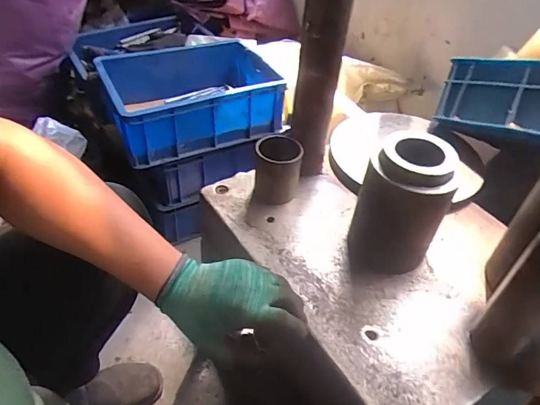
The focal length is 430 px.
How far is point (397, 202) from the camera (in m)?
0.52
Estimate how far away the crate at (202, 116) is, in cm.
107.2
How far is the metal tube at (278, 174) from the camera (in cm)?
67.0
